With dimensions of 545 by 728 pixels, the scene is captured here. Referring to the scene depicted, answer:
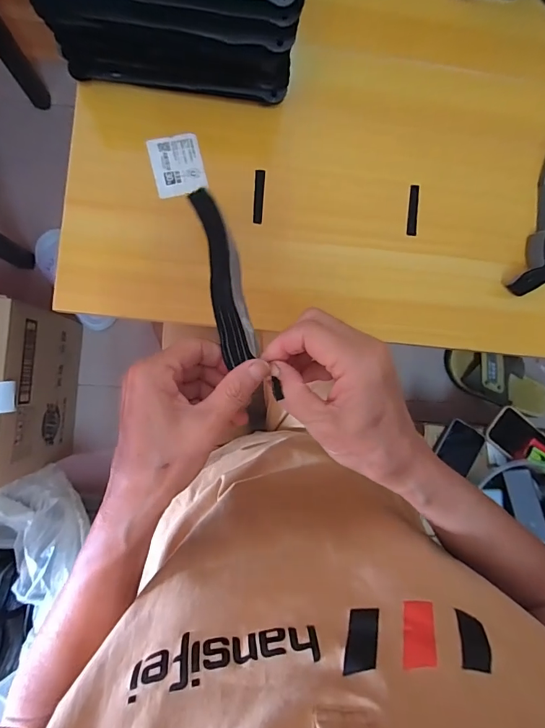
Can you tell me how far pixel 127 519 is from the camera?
0.733ft

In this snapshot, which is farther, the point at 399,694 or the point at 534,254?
the point at 534,254

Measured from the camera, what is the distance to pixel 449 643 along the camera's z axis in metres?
0.199

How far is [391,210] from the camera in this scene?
42.3cm

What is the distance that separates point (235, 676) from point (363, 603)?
0.076 metres

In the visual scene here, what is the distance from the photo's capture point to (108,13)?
318mm

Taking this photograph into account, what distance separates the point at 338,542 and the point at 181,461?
124 millimetres

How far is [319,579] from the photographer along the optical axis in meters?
0.240

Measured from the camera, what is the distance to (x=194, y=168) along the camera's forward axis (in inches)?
15.81

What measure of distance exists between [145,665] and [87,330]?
78.3 cm

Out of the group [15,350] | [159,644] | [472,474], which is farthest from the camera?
[472,474]

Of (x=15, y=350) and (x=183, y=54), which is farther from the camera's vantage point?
(x=15, y=350)

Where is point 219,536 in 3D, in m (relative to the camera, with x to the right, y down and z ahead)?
(-0.037, 0.121, 0.283)

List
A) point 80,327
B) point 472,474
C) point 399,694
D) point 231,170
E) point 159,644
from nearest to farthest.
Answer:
point 399,694 → point 159,644 → point 231,170 → point 472,474 → point 80,327

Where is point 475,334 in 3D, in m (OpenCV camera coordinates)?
(0.217, -0.031, 0.432)

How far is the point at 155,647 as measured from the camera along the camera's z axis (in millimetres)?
212

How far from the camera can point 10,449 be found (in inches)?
24.35

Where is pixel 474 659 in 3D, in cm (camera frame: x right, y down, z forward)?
(9.7, 14.2, 19.5)

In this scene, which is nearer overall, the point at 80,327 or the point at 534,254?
the point at 534,254

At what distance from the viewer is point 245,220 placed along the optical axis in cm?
40.3

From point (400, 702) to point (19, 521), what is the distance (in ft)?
2.050

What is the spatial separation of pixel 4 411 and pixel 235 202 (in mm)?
458

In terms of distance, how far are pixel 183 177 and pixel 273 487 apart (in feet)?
1.004
